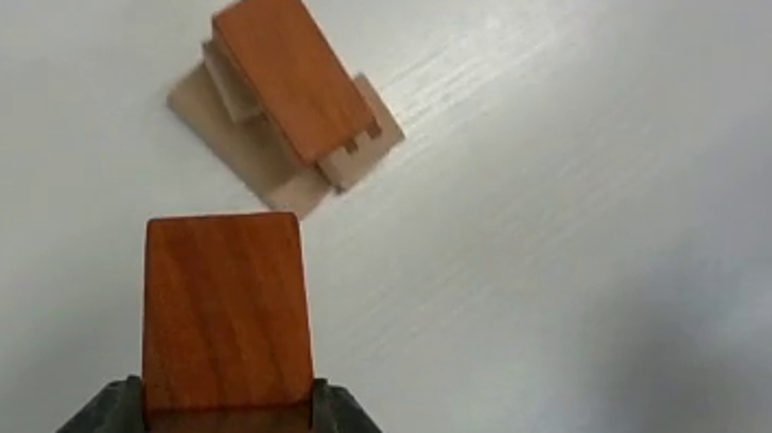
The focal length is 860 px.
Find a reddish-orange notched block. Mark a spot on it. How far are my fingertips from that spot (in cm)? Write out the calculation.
Where the fingertips would meet: at (227, 399), depth ≈ 14.9 cm
Reddish-orange notched block: at (226, 335), depth ≈ 14.9 cm
Forward = object depth - fingertip depth = 14.9 - 14.9 = 0.0 cm
Right of the fingertips ≈ 0.0 cm
Down from the fingertips ≈ -1.1 cm
Distance = √(forward² + right² + down²) = √(0.0² + 0.0² + (-1.1)²) = 1.1 cm
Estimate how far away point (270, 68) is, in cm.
29.1
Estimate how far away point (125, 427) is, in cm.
12.8
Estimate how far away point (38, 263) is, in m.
0.36
